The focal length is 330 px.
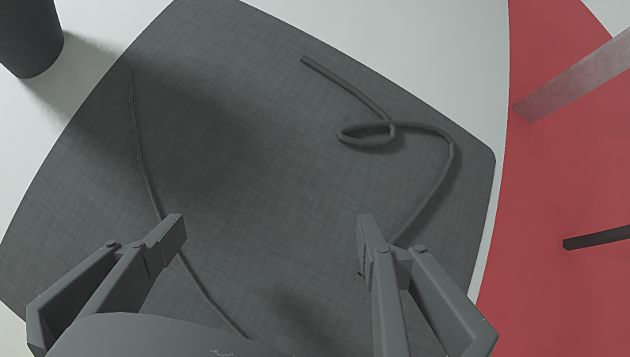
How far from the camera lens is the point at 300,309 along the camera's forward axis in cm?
20.7

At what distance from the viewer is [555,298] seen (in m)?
1.341

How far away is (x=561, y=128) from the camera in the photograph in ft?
5.707

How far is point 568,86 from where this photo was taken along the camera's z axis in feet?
4.156

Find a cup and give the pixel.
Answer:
[20, 28]

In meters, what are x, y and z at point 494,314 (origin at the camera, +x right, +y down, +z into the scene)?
(0.779, 0.592, 1.206)

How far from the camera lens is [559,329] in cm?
130.3

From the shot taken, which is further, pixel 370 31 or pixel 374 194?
pixel 370 31

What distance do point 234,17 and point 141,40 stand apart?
82 millimetres

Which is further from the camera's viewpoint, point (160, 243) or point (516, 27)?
point (516, 27)

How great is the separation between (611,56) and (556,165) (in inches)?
31.01

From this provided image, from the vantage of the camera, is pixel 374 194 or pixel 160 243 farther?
pixel 374 194

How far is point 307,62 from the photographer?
25.7 cm

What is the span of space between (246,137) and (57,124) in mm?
148

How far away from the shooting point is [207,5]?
0.253m

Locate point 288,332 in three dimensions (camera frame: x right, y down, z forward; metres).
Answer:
(-0.017, 0.101, 0.201)

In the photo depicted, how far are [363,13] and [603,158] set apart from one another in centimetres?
270.9

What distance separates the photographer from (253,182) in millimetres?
223
